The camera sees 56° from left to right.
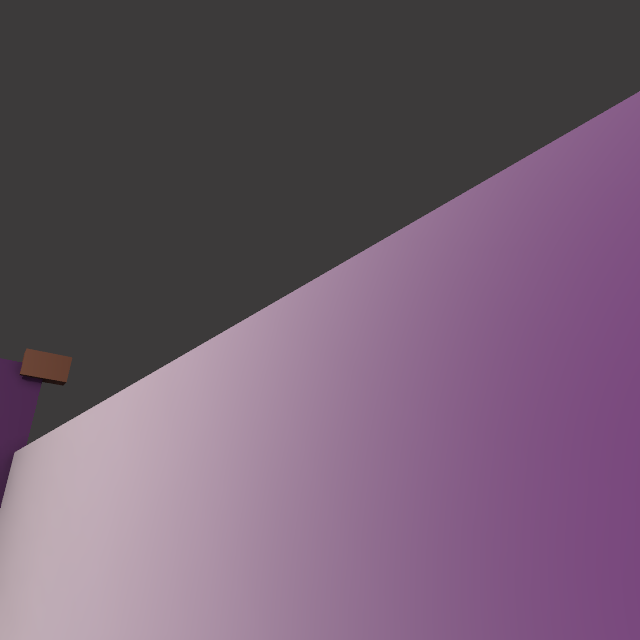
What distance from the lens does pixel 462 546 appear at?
10.5 centimetres

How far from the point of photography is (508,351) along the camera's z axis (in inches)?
4.19

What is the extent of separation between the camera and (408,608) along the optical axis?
0.371ft

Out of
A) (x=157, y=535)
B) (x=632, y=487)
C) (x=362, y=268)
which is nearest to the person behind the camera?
(x=632, y=487)

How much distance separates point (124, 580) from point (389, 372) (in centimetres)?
22.2

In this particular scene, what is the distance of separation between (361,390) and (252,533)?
65 mm

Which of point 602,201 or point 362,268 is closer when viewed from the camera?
point 602,201

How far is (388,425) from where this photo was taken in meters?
0.13

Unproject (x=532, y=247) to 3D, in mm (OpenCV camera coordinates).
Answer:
(38, -13, 107)

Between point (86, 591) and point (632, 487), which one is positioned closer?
point (632, 487)

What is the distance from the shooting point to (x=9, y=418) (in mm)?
1333

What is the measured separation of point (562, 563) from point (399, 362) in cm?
5.7

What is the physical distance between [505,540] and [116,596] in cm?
25.9

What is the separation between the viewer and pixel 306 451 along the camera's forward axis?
0.16 metres

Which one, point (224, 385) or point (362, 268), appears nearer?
point (362, 268)

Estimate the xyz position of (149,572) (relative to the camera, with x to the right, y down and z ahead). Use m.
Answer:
(-0.074, 0.110, 0.259)

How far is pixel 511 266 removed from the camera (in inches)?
4.37

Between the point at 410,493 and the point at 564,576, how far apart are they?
0.125 feet

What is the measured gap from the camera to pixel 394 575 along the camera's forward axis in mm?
119

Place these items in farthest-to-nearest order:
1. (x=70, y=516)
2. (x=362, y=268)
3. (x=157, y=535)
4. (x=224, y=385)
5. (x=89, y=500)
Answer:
(x=70, y=516)
(x=89, y=500)
(x=157, y=535)
(x=224, y=385)
(x=362, y=268)

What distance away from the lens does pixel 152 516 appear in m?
0.28

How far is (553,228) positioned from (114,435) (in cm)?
35.5

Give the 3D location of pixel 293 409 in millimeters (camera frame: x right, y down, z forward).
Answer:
(-8, 26, 175)
